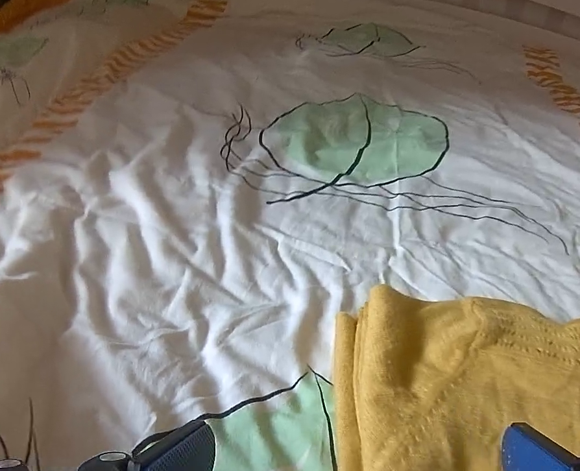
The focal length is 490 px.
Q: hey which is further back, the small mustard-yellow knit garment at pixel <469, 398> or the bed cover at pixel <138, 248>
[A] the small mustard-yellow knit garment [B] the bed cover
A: [B]
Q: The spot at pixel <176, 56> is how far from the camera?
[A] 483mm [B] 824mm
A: [B]
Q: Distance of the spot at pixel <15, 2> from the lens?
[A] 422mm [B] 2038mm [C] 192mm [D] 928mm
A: [D]
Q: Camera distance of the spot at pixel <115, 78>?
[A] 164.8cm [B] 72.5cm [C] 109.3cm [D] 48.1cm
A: [B]
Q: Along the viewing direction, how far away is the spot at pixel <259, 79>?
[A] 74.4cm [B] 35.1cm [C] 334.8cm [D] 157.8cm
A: [A]
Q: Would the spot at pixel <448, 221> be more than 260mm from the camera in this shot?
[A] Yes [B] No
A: [A]
